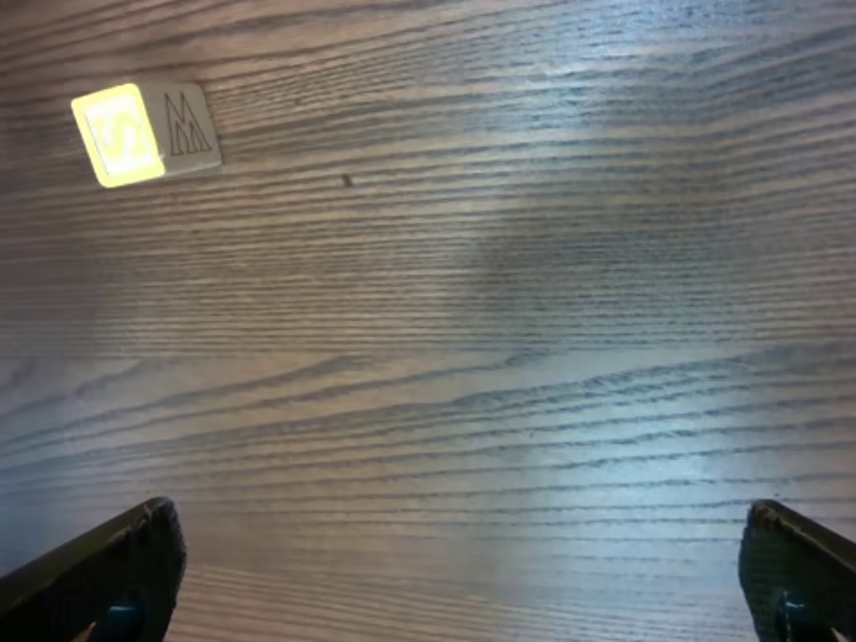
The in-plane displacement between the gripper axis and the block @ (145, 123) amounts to 10.2 cm to the left and 5.1 cm up.
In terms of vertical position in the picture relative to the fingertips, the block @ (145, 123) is further up.
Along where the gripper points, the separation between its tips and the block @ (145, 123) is 12.3 cm.
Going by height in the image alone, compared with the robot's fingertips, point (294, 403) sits higher.
